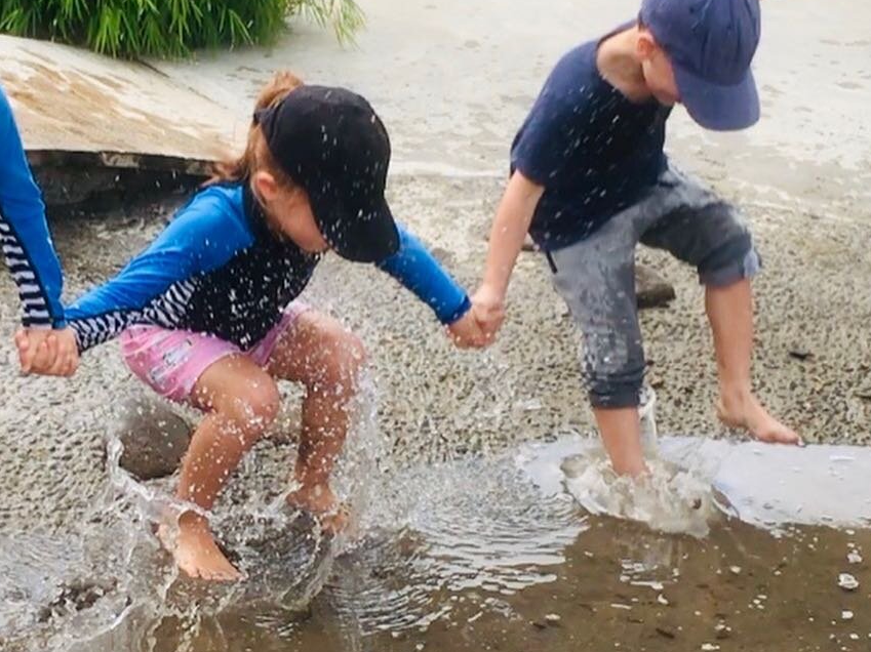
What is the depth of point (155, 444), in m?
3.965
